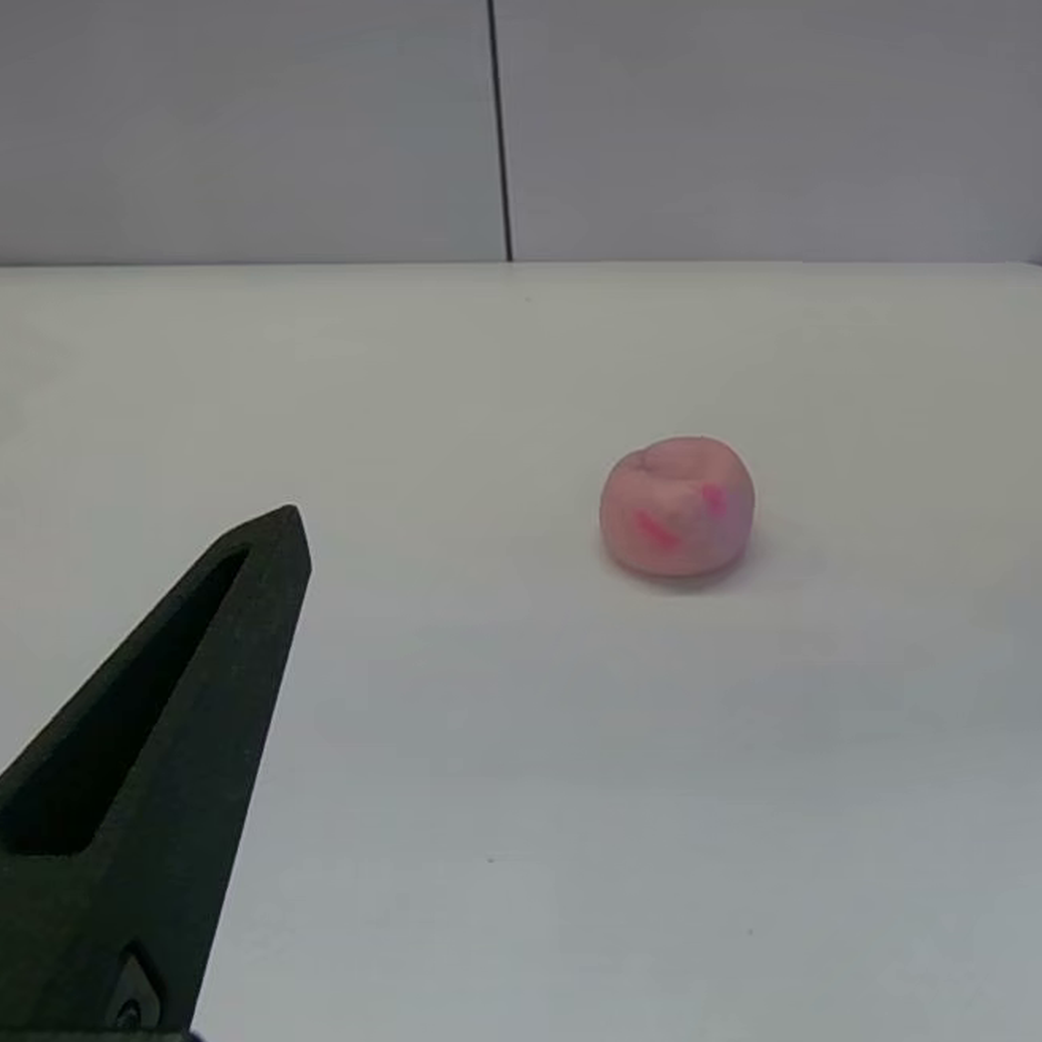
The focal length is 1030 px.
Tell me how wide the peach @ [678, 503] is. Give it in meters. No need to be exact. Approximately 0.06 meters.
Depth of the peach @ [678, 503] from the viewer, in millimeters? 391 millimeters or so.
